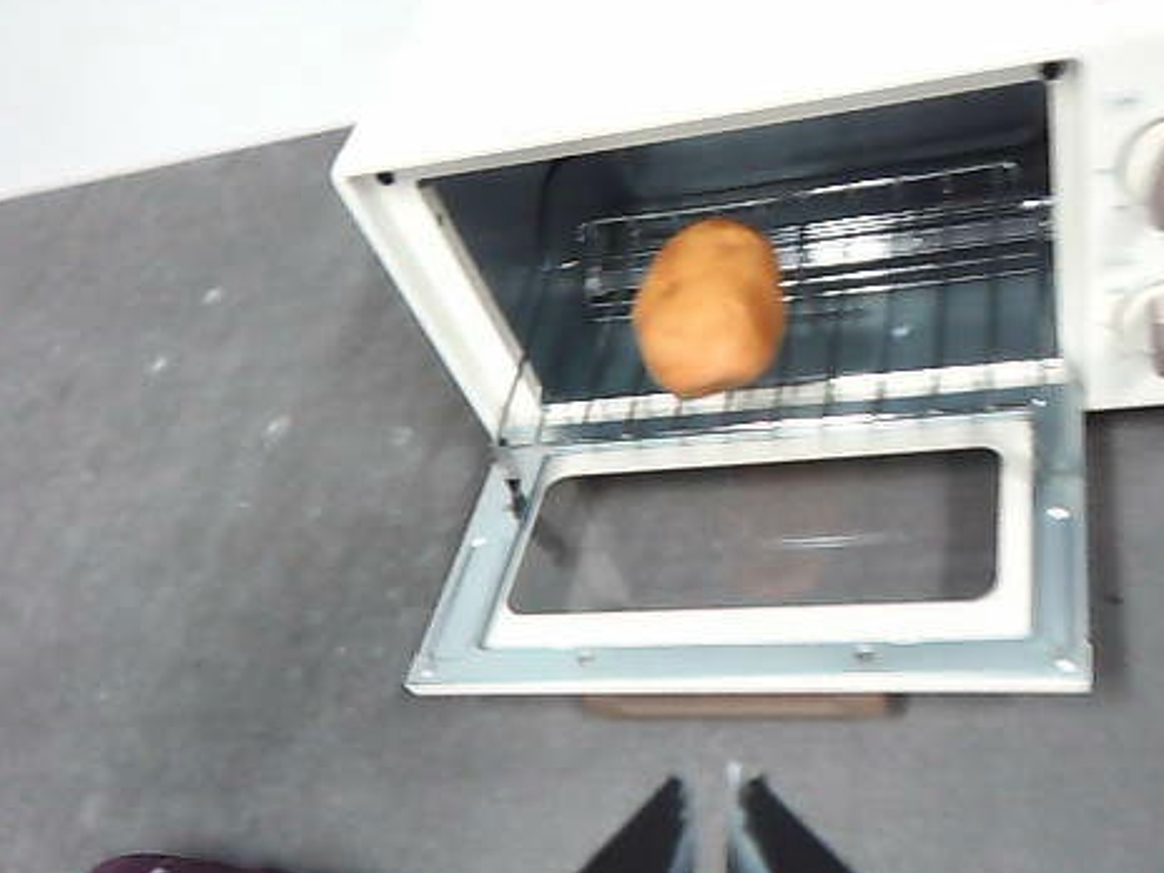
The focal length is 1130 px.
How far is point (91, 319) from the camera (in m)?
0.824
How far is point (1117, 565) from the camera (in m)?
0.495
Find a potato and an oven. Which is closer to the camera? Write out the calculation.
Potato: pixel (711, 312), depth ≈ 46.8 cm
Oven: pixel (1007, 186), depth ≈ 58.2 cm
Compare the depths: 46.8 < 58.2
Answer: potato
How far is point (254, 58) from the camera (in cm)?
84.8
